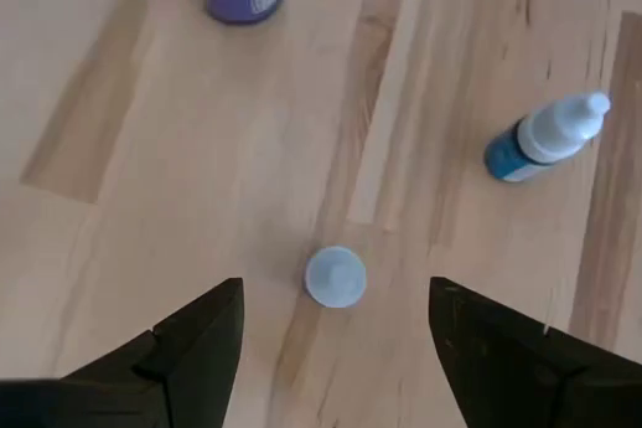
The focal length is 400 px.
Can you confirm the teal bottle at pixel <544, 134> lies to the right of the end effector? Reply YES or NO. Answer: YES.
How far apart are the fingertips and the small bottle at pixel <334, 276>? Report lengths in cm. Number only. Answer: 0.5
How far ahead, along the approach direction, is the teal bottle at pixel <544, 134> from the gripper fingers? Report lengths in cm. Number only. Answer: 2.7
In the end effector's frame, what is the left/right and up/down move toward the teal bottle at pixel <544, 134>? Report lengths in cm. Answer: 6.4 to the right and 3.9 up
